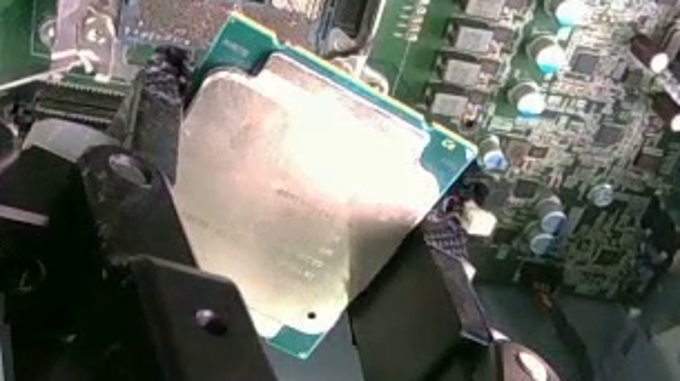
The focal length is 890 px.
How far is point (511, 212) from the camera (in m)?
0.287
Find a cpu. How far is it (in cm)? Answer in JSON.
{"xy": [304, 192], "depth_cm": 14.1}
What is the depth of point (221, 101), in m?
0.134
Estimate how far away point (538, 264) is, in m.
0.298
